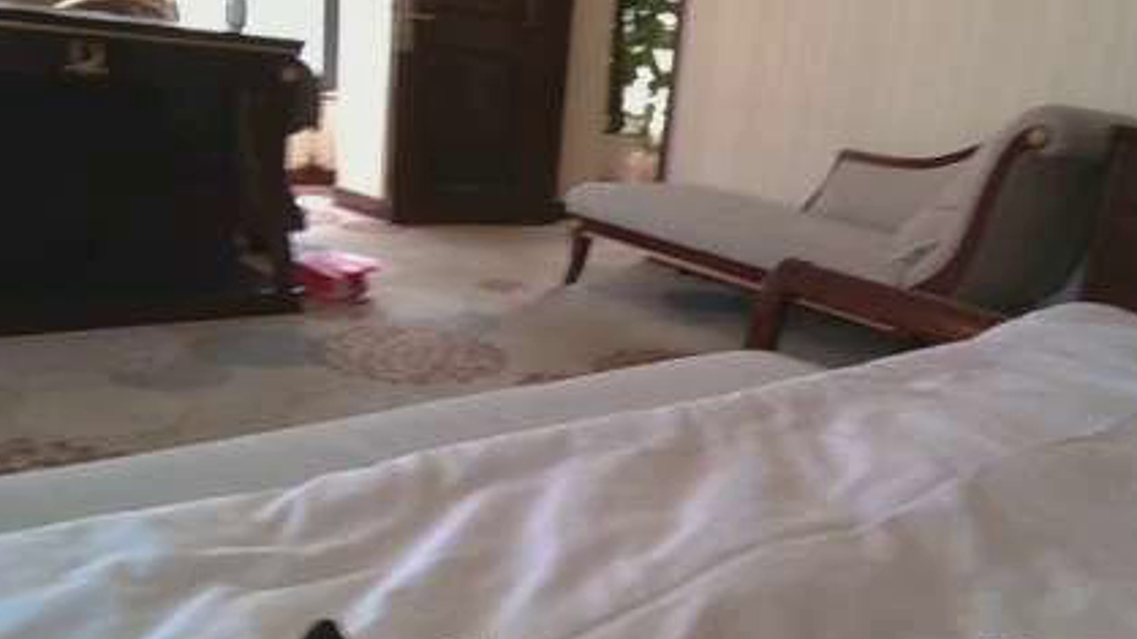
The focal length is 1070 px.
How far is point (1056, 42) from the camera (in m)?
3.44
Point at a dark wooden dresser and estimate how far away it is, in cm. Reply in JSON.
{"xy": [39, 169], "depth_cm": 279.9}
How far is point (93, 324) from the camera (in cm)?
294.2
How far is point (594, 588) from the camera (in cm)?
57.9
